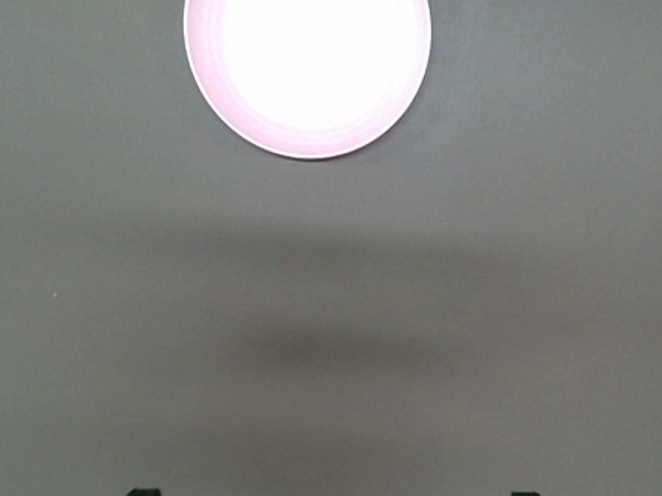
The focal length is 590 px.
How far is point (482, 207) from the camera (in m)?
0.53
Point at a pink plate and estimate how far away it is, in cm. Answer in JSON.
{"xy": [307, 20], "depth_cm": 48.3}
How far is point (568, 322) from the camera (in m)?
0.56
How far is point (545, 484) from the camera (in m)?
0.60
